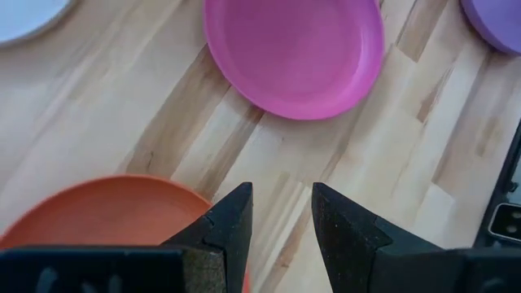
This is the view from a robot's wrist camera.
Compute the lateral displacement of the off-white plate at pixel (x=28, y=15) from the center of the fingertips. Answer in cm. Tell me briefly.
Answer: Close to 21.5 cm to the left.
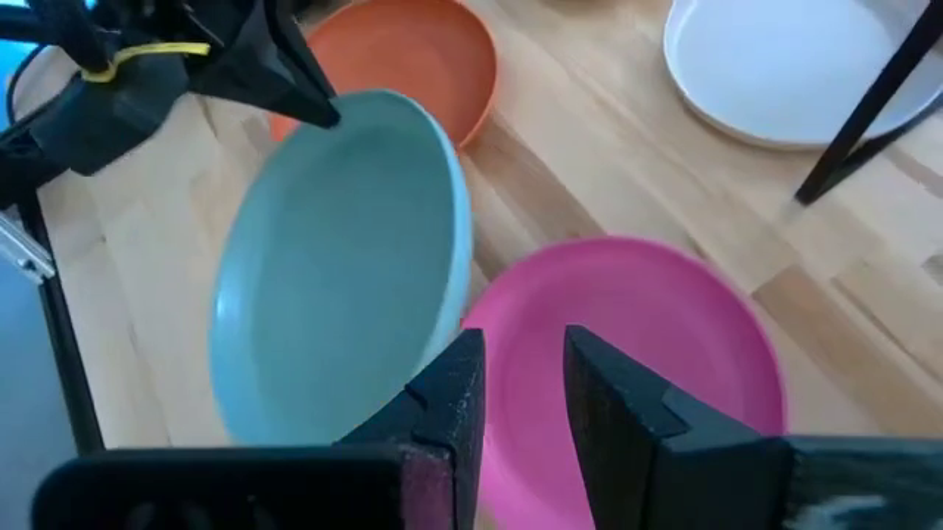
Compute the lateral displacement of the off-white plate at pixel (x=777, y=61) from the center of the fingertips. Answer in cm. Tell me briefly.
Answer: Close to 21.7 cm to the right.
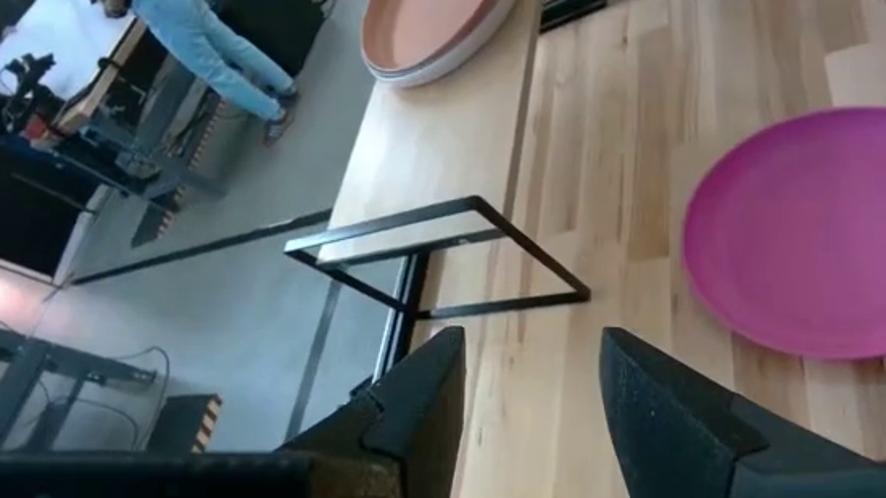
Compute the lateral displacement of the magenta plate at pixel (x=844, y=239) from the center of the fingertips. Answer in cm. Tell me briefly.
Answer: Close to 24.0 cm to the right.
